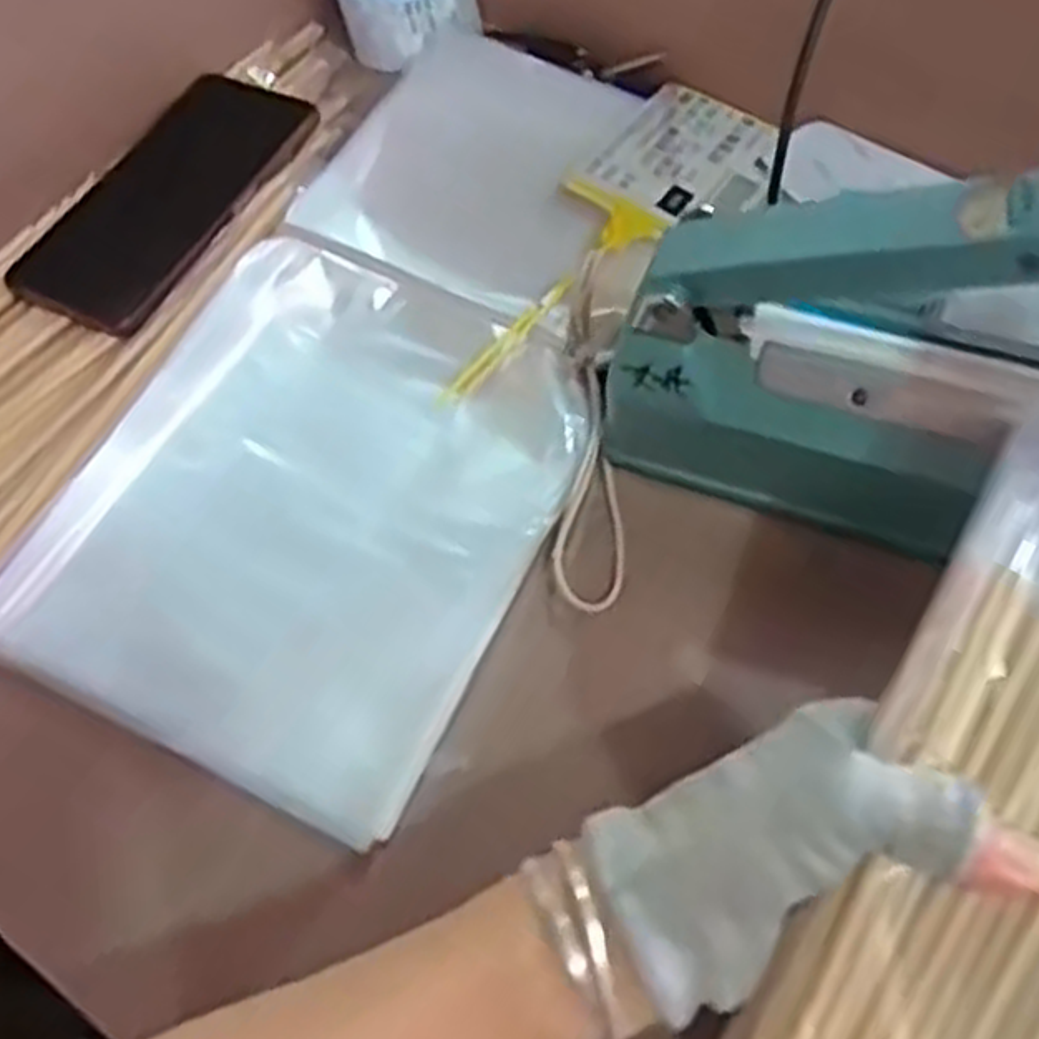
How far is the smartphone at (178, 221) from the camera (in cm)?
59.2
